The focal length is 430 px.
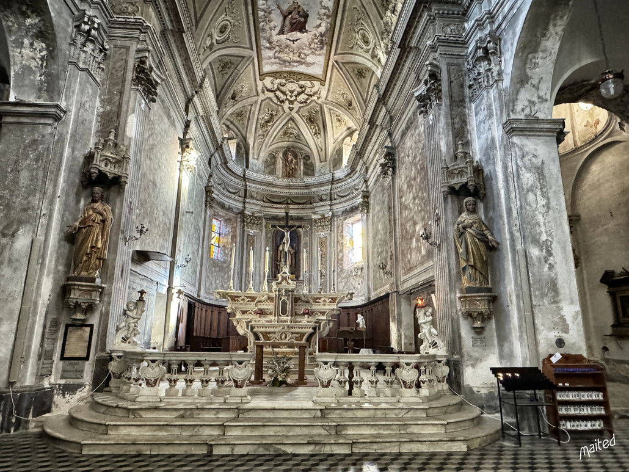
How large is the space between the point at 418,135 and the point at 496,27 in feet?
11.5

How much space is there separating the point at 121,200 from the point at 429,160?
7160 millimetres

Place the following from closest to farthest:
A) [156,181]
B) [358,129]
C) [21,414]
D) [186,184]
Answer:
[21,414] < [156,181] < [186,184] < [358,129]

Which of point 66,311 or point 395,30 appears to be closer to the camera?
point 66,311

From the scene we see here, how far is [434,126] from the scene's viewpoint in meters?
10.4

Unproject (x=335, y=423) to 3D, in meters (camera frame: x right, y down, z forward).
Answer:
(0.29, 2.62, 5.95)

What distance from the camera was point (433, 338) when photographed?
26.3 ft

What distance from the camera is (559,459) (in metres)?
5.23

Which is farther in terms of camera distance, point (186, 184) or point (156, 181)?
point (186, 184)

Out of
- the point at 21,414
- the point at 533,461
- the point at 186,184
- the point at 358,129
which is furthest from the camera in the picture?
the point at 358,129

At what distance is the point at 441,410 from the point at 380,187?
450 inches

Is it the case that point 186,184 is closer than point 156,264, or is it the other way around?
point 156,264

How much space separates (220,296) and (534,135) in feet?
31.3

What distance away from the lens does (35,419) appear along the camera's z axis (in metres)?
6.85

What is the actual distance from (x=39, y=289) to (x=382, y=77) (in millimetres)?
11935

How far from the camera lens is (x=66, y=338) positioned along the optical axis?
25.6 ft

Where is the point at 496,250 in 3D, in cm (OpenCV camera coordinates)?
(355, 27, 830)

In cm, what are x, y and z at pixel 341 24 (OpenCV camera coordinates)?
(105, -813, 1639)

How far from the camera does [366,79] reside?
17891 mm

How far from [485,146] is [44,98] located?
8.76m

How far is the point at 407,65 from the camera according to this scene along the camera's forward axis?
488 inches

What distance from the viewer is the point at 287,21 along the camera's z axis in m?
16.7

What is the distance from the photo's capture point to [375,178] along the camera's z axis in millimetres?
17734
